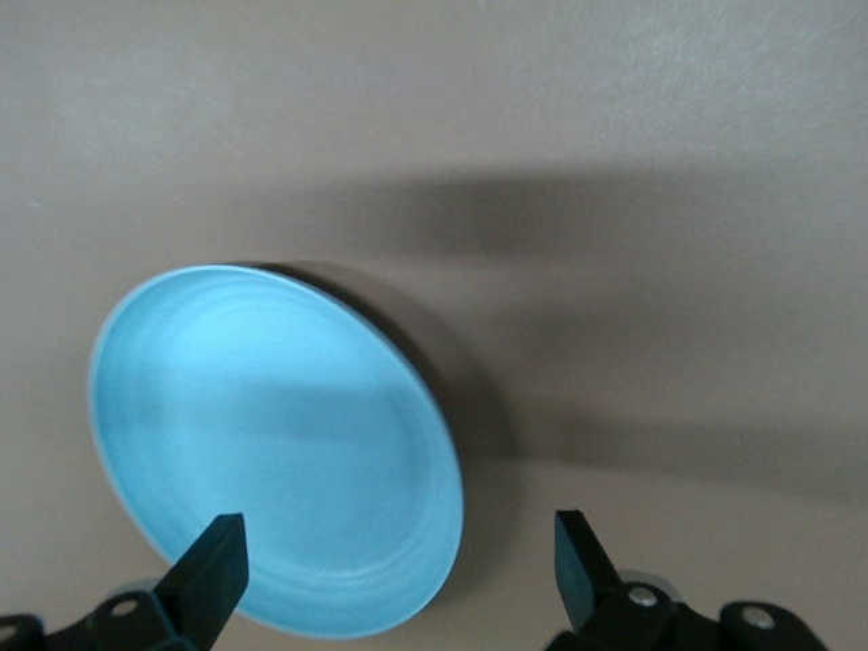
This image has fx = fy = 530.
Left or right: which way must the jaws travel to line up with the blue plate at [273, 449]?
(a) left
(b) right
(a)
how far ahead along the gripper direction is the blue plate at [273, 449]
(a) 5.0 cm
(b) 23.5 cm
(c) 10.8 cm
(c)
